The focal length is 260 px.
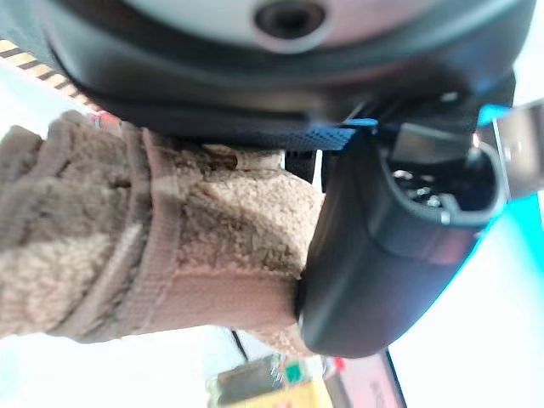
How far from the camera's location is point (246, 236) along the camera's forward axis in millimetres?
72

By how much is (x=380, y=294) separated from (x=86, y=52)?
0.080 meters

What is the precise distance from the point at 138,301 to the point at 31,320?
2.3 centimetres

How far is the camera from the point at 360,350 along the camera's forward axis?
8.0 cm

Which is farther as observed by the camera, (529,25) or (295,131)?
(295,131)

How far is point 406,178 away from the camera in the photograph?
0.054 meters

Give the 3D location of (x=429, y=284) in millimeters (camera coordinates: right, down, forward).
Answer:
(33, 16, 59)

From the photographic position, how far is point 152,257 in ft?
0.214

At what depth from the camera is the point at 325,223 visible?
6.9 cm

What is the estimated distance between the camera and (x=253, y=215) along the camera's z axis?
2.94 inches

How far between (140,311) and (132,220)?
0.024 meters

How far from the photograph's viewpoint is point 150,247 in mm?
65

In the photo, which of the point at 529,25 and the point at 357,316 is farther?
the point at 357,316

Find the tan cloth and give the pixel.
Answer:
(128, 256)

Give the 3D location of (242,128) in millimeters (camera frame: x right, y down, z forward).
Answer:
(-11, -23, 68)

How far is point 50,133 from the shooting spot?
0.067 meters

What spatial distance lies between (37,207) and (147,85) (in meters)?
0.040
